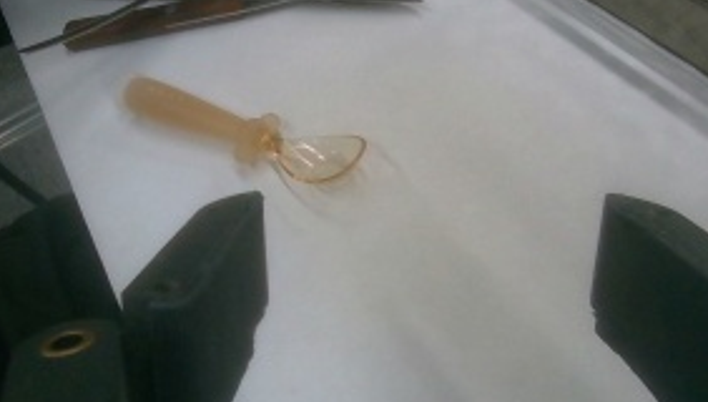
The distance between the lens and the translucent amber plastic spoon seen at (x=239, y=129) is 9.4 inches.
Given the surface at (x=239, y=81) and the white tabletop seen at (x=503, y=219), the farther one from the lens is the surface at (x=239, y=81).
The surface at (x=586, y=81) and the translucent amber plastic spoon seen at (x=239, y=129) sit about 5.9 inches from each other.
The straight-line distance between the white tabletop seen at (x=503, y=219) and the surface at (x=239, y=81) is 5.7 inches.
From the surface at (x=116, y=249) to the surface at (x=651, y=368) it is 7.9 inches.
